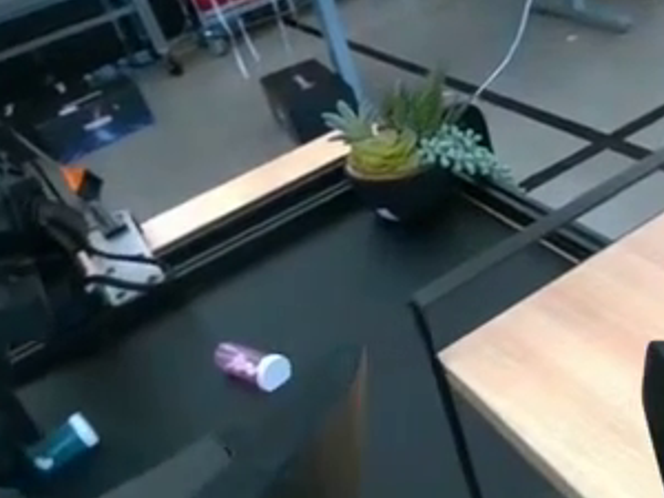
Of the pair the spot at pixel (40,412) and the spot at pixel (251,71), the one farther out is the spot at pixel (251,71).
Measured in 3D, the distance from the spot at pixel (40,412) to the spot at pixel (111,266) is 15.2 centimeters.
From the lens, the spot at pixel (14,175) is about 59.6 centimeters away.
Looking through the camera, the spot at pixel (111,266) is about 70.8 centimeters away.
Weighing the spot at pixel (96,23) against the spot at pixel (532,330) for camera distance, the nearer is the spot at pixel (532,330).
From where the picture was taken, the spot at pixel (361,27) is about 409.4 centimeters away.
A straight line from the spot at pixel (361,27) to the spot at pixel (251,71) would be 68.4 centimeters long.
